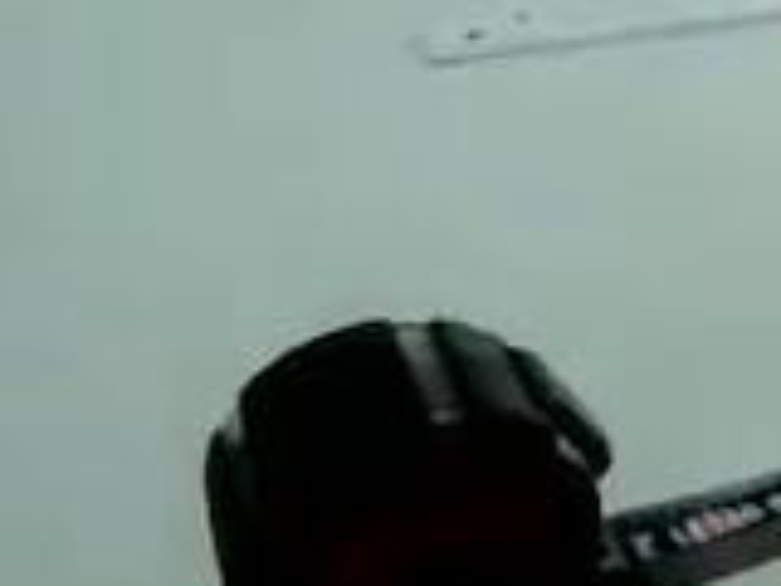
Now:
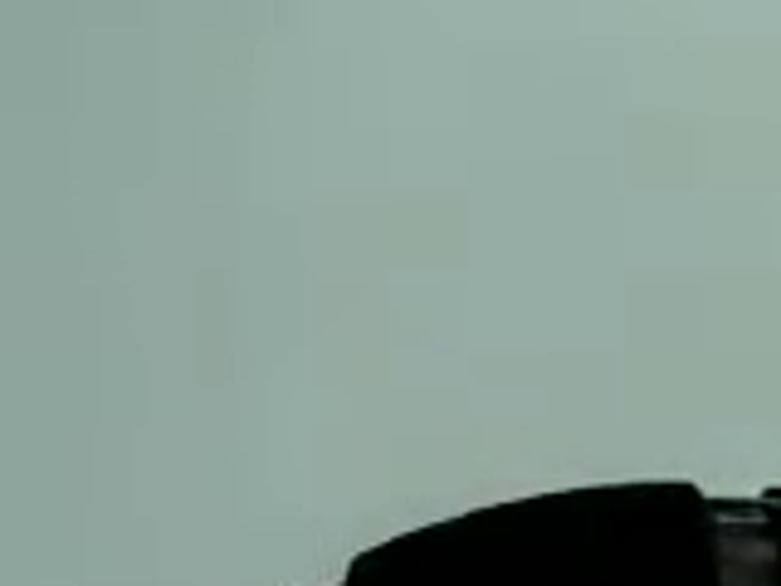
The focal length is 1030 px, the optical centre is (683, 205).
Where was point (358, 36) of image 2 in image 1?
[145, 218]
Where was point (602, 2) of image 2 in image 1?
[311, 169]
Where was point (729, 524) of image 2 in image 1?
[410, 339]
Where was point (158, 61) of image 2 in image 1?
[3, 256]
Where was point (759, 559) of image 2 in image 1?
[431, 360]
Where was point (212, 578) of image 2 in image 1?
[131, 548]
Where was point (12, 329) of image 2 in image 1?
out of view
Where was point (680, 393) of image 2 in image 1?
hidden
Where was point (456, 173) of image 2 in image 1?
[233, 292]
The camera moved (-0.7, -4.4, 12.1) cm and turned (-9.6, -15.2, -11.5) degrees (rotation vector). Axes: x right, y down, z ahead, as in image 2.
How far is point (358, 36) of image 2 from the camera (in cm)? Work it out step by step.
In image 1: (145, 218)
Lens distortion: too large to triangulate
Estimated depth ≈ 29.6 cm
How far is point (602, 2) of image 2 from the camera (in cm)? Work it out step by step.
In image 1: (311, 169)
Lens distortion: too large to triangulate
Estimated depth ≈ 31.5 cm
